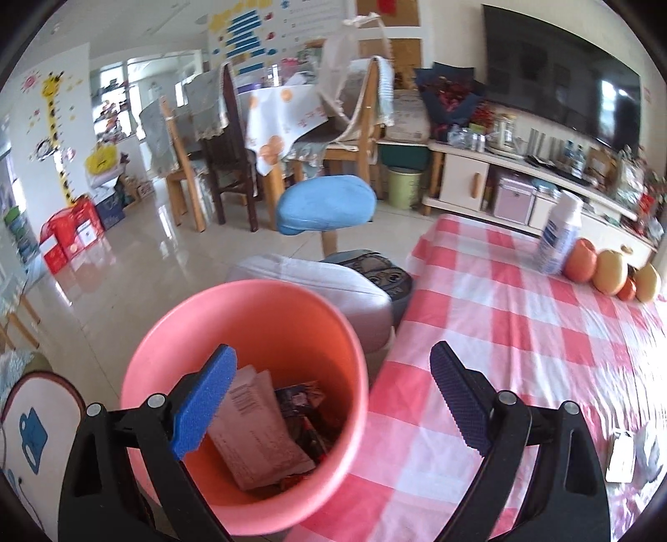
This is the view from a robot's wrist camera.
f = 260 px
From this vantage point, how far off is the pink bin near column 267, row 317? Use a full sentence. If it isn't there, say "absent". Answer: In this image, the depth of the pink bin near column 267, row 317 is roughly 25.7 centimetres.
Compare the depth of pixel column 257, row 247 and pixel column 163, row 293; which is closer to the camera? Use a full sentence. Answer: Comparing pixel column 257, row 247 with pixel column 163, row 293, the nearer to the camera is pixel column 163, row 293.
Camera distance of pixel column 302, row 101? Use a full sentence. Answer: The range from the camera to pixel column 302, row 101 is 103.6 centimetres.
camera to the blue stool longer than camera to pixel column 282, row 90? True or false? If it isn't there, say "absent". Answer: false
From the camera, how far is the TV cabinet near column 462, row 182? Use a full sentence. If it isn't there, say "absent". Answer: Looking through the camera, the TV cabinet near column 462, row 182 is about 121.9 centimetres away.
Depth estimate for the red-checked table near column 521, row 334, please. Use a full sentence. If it isn't there, say "absent". Answer: From the viewpoint of this photo, the red-checked table near column 521, row 334 is 23.6 centimetres away.
